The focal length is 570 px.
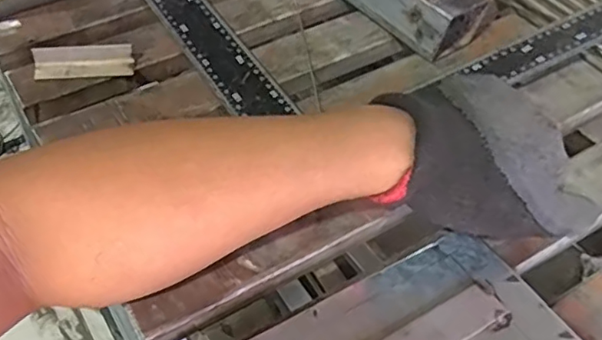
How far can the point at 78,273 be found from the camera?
30.5 centimetres

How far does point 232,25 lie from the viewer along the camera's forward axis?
529 mm

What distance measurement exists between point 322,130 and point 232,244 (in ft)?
0.283

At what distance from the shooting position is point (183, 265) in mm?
329

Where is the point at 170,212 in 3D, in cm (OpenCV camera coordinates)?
(-7.4, 2.4, 31.2)

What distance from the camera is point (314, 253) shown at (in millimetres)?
385

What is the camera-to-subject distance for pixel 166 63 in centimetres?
49.5

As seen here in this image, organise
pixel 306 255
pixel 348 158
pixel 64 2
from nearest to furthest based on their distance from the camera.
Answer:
pixel 348 158
pixel 306 255
pixel 64 2

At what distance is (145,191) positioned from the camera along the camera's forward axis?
1.018 feet

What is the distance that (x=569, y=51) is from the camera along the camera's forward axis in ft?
1.685

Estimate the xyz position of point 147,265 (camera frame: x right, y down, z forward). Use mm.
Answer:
(-88, 54, 314)

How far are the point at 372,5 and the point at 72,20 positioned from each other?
0.277 meters

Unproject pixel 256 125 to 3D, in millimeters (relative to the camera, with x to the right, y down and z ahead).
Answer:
(-28, -26, 342)

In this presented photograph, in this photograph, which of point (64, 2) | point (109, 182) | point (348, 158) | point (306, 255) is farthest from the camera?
point (64, 2)

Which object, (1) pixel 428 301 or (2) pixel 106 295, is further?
(1) pixel 428 301

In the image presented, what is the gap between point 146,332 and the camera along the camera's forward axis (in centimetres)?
33.0

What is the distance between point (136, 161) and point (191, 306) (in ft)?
0.321

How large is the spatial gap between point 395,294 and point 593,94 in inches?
10.80

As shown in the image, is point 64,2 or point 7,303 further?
point 64,2

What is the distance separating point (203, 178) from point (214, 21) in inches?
9.52

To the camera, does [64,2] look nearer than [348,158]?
No

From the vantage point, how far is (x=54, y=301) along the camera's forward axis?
12.49 inches

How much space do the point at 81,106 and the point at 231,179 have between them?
215mm
